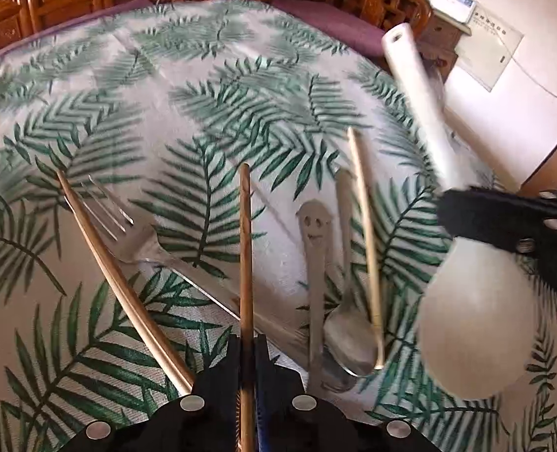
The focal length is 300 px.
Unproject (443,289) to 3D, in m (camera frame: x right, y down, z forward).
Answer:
(0.069, 0.024, 0.111)

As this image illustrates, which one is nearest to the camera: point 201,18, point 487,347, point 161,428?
point 161,428

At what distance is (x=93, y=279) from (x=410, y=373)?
6.90 inches

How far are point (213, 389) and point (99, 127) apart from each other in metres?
0.211

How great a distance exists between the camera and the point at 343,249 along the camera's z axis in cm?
17.5

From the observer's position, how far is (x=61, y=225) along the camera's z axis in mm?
145

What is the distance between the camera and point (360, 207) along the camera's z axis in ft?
0.651

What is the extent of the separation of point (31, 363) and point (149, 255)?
85mm

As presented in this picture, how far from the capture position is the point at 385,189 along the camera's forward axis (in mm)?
216

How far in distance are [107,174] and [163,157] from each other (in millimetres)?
39

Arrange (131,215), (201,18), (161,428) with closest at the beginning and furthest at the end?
(161,428)
(131,215)
(201,18)

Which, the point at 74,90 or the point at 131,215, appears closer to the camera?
the point at 131,215

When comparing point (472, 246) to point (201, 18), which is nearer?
point (472, 246)

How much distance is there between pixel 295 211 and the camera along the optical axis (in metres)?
0.183

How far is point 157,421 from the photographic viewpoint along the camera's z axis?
6.2cm

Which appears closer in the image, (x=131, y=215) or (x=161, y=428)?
(x=161, y=428)

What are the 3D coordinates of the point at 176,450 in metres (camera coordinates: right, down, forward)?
(-0.023, 0.052, 0.053)

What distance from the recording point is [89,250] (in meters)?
0.140

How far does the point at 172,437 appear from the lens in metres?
0.057

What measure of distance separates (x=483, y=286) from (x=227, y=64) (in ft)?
0.996

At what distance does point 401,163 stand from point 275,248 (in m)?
0.149

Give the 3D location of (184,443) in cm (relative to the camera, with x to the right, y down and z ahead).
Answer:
(-2.3, 5.4, 5.8)

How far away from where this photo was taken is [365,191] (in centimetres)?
20.6
